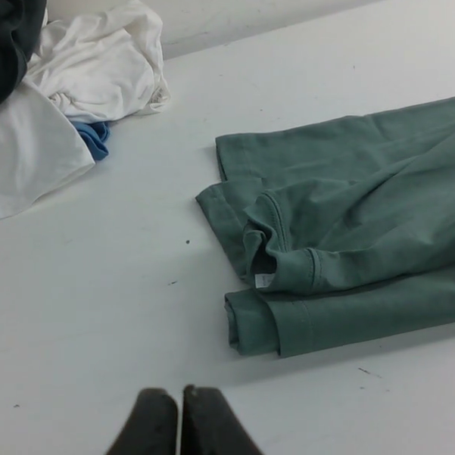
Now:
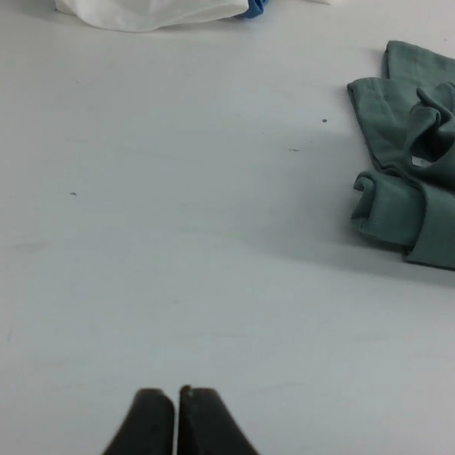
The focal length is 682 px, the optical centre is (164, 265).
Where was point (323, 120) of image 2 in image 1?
[187, 242]
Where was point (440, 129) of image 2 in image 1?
[266, 248]
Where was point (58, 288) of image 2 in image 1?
out of view
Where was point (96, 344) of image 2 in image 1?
out of view
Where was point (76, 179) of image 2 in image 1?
[14, 390]
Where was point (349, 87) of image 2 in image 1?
[197, 199]
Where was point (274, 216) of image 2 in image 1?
[174, 356]
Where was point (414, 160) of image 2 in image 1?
[257, 278]
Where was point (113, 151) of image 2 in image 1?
[33, 348]
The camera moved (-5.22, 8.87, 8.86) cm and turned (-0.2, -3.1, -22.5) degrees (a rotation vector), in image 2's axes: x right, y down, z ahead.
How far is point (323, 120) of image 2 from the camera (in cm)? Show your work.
Match in image 1: (187, 242)
Lens distortion: small
Corrected for the turn = (187, 242) rotated by (0.2, 3.1, 22.5) degrees = (231, 257)
Disparity in y = 257 - 120 = 137 px
Pixels from centre = 257 - 265 = -8 px
Depth = (focal length * move down - pixels from centre * move ahead) / disparity = (682 * 8.87 - (-8) * 8.86) / 137 = (6049.34 - (-70.88)) / 137 = 6120.22 / 137 = 44.7 cm
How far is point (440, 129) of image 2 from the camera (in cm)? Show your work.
Match in image 1: (266, 248)
Lens distortion: small
Corrected for the turn = (266, 248) rotated by (0.2, 3.1, 22.5) degrees = (302, 293)
Disparity in y = 293 - 129 = 164 px
Pixels from centre = 293 - 265 = 28 px
Depth = (focal length * move down - pixels from centre * move ahead) / disparity = (682 * 8.87 - 28 * 8.86) / 164 = (6049.34 - 248.08) / 164 = 5801.26 / 164 = 35.4 cm
